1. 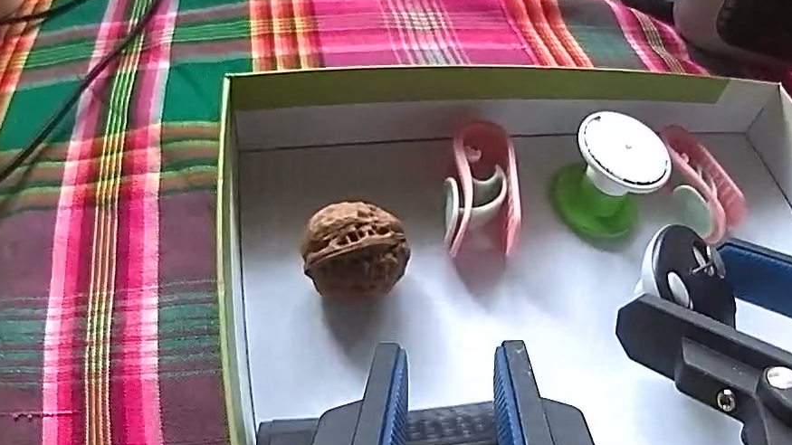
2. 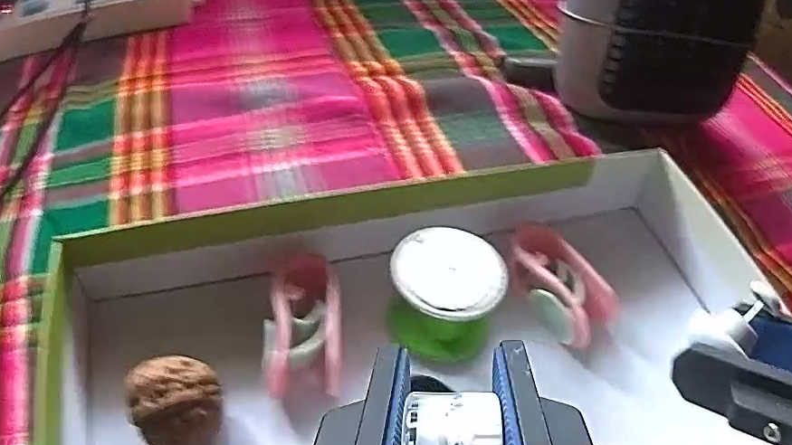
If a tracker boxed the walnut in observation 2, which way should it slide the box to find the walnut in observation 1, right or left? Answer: right
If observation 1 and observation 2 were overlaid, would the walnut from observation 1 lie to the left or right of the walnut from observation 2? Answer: right
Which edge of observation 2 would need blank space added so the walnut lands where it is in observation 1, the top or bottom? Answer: bottom
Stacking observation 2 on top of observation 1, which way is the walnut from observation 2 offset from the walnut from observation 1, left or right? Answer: left
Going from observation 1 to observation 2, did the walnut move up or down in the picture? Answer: down
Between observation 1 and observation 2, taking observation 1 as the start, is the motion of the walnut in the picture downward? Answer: yes
